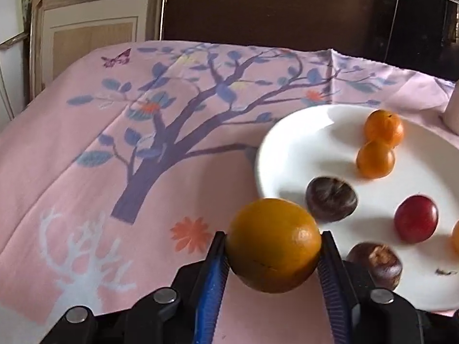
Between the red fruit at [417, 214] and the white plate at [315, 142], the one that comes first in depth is the red fruit.
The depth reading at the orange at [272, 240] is 10 cm.
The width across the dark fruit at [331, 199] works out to 4 cm.
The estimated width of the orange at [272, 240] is 3 cm.
